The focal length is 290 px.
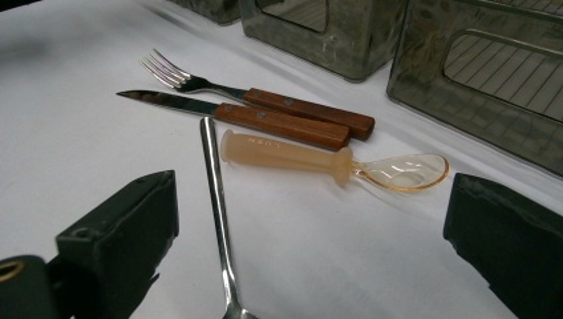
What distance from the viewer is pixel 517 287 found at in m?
0.066

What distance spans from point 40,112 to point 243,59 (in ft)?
0.588

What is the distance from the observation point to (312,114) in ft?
0.637

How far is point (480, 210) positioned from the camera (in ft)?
0.235

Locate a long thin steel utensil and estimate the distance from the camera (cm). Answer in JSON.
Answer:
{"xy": [217, 200], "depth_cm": 16.7}

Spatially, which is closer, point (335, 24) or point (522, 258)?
point (522, 258)

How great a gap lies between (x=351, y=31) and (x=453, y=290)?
169mm

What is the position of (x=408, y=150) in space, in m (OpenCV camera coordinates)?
(0.080, -0.006, 0.179)

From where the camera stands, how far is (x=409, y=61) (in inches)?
7.22

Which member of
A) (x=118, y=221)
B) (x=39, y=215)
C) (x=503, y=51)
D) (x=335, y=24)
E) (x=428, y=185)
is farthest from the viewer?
(x=503, y=51)

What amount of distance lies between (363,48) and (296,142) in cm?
8.7

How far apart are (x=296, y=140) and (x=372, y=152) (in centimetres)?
4.8

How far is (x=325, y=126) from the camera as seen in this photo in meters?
0.183

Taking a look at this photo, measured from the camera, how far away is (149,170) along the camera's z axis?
0.187m

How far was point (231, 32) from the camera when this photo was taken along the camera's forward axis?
1.009ft

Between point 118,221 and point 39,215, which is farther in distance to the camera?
point 39,215

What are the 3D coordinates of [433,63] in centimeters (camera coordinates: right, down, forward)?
(9.2, -5.9, 17.3)

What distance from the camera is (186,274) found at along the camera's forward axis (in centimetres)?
14.0
